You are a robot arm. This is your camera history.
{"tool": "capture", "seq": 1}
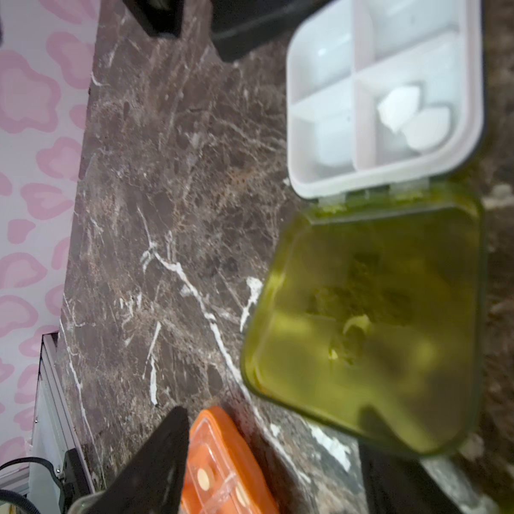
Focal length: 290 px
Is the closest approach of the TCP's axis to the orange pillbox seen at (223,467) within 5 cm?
nope
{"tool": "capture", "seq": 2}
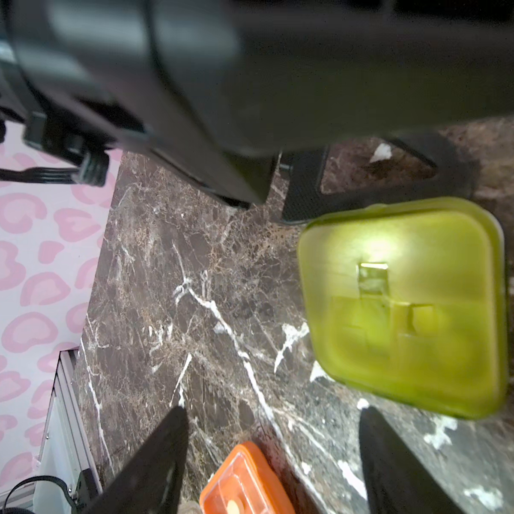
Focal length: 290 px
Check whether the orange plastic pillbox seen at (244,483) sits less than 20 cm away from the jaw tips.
yep
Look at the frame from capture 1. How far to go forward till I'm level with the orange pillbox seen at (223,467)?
2.7 cm
